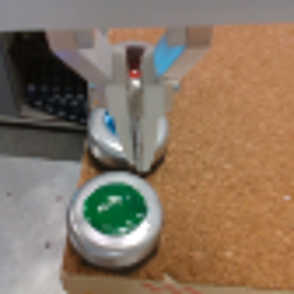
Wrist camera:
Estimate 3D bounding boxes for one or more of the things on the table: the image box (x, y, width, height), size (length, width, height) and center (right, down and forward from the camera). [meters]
- silver round tin: [66, 172, 95, 98]; [0.064, 0.064, 0.034]; [-0.023, 0.055, 0.267] m

